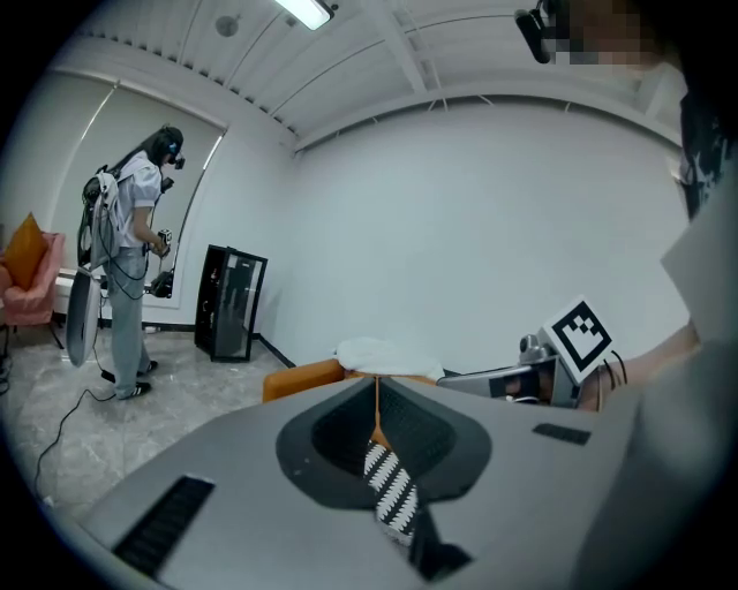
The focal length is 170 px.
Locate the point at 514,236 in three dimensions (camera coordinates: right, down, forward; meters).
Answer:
(0.769, -0.310, 0.757)

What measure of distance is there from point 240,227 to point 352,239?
1518 millimetres

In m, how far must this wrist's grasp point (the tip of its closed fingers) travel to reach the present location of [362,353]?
0.843

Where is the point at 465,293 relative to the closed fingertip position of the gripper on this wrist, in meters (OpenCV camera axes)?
(0.496, -0.059, 0.764)

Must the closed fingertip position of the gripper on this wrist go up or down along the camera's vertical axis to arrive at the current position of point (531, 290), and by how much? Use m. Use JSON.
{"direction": "up", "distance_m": 0.070}

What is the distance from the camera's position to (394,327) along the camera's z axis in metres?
1.063

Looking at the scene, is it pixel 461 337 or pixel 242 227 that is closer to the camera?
pixel 461 337

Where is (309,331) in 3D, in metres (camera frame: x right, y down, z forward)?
(-0.552, 0.330, 1.480)

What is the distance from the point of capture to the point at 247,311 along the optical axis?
1420mm

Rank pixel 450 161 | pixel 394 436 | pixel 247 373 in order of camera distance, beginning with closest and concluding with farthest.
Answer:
pixel 394 436 → pixel 450 161 → pixel 247 373

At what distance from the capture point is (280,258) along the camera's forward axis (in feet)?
6.121

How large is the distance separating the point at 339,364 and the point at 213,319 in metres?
1.229

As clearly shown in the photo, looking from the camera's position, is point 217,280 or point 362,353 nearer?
point 362,353

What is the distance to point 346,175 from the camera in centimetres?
145.7

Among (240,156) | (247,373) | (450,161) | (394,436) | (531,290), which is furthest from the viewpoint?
(240,156)

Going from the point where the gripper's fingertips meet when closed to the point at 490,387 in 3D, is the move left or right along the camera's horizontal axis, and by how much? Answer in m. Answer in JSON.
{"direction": "right", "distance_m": 0.103}

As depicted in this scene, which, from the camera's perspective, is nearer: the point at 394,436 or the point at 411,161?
the point at 394,436

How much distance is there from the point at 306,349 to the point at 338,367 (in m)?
0.727

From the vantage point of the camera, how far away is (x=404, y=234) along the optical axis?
3.596ft

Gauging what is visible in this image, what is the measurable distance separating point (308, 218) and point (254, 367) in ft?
5.189

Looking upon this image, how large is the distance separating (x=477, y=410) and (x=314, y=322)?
4.957ft

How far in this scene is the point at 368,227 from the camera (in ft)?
4.106

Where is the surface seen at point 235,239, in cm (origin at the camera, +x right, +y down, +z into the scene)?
(-161.3, -65.8, 171.1)

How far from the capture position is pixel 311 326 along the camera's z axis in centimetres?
146.7

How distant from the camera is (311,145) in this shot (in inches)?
75.88

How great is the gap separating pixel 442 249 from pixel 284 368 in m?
1.766

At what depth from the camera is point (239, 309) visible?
1359 mm
